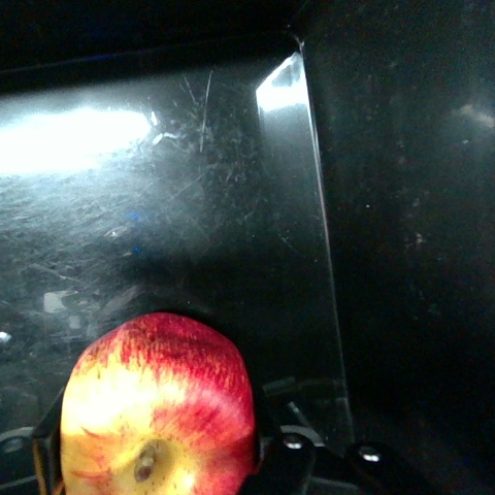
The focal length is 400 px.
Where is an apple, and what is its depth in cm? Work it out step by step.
Location: (159, 411)
Endpoints: (63, 403), (252, 403)
Size in the image = 252 - 63 = 189 px
Real size: about 5.8 cm
Depth = focal length * real size / size in the image = 400 * 5.8 / 189 = 12.3 cm
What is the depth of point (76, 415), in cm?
11.6
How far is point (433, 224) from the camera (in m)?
0.120
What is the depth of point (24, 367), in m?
0.174
